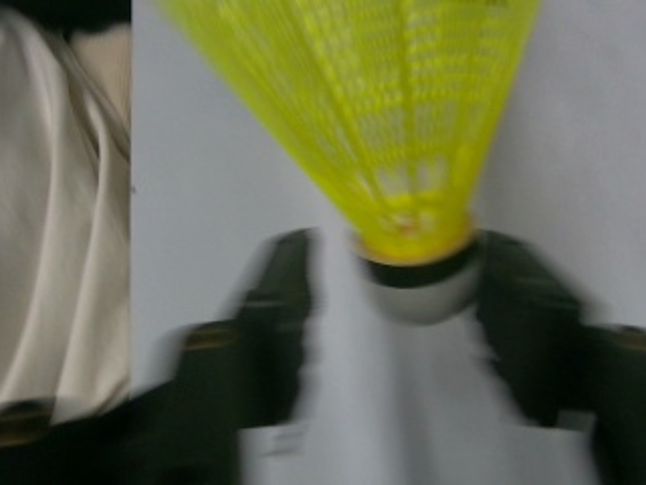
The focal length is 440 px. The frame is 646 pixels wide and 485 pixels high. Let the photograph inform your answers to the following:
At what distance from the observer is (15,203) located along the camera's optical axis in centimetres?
21.9

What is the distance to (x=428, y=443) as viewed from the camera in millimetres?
176

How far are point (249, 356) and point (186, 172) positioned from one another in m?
0.16

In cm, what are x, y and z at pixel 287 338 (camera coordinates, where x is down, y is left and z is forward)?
(1.7, 0.6, 7.6)

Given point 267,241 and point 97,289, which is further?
point 97,289

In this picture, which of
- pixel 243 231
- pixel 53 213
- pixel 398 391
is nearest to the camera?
pixel 398 391

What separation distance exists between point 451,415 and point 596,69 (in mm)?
185

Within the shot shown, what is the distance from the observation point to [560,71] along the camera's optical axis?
0.703 feet

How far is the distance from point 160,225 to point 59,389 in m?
0.09

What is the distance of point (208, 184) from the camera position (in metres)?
0.21

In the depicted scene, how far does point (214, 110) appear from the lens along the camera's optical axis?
21.9cm

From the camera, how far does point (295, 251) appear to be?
3.78 inches

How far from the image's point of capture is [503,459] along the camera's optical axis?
0.17 metres

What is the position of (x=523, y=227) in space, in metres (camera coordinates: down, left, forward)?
(-0.007, -0.092, 0.195)

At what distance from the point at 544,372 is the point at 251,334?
49mm

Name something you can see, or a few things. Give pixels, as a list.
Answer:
- yellow shuttlecock (368, 112)

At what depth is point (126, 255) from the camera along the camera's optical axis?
0.759ft

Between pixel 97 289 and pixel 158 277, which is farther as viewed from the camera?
pixel 97 289
